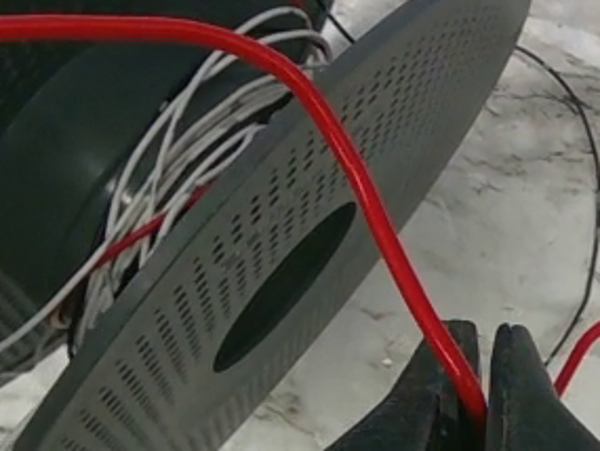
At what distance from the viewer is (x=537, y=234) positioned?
12.44 inches

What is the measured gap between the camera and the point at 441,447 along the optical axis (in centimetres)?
9.2

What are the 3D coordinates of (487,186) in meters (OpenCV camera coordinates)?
(0.066, -0.014, 0.321)

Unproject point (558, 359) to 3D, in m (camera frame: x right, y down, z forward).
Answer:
(0.092, 0.048, 0.318)

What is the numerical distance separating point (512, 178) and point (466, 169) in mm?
17

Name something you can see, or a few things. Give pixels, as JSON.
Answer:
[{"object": "red cable", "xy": [150, 28]}, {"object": "perforated flange", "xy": [257, 289]}]

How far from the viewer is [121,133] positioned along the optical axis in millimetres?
201

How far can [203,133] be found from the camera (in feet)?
0.668

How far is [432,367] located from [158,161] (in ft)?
0.320

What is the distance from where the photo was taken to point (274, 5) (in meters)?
0.252

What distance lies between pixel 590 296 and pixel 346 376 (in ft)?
0.313

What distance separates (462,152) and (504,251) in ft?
0.126

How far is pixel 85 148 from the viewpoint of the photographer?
202 mm

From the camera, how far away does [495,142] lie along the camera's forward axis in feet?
1.043

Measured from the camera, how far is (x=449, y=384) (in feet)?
0.369
